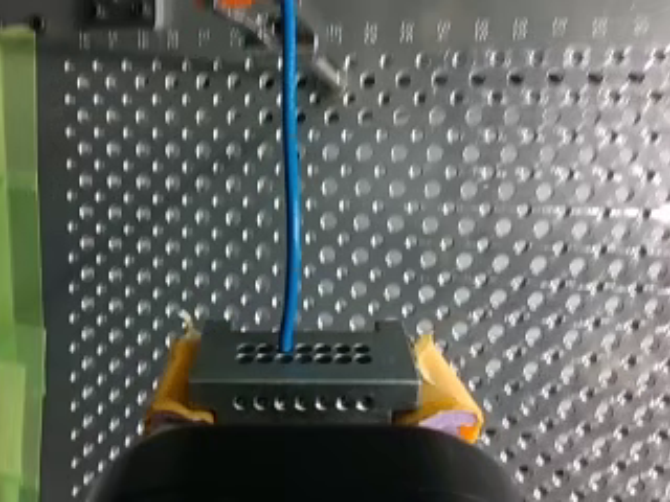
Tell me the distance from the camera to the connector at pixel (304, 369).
That's 111 mm.
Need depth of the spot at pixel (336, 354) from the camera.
116 mm.
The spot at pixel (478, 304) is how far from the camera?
369 mm from the camera.
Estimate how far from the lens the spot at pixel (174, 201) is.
Around 393 mm.
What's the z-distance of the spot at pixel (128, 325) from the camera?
Approximately 408 mm.
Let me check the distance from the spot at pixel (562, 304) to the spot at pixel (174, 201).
roughly 238 mm
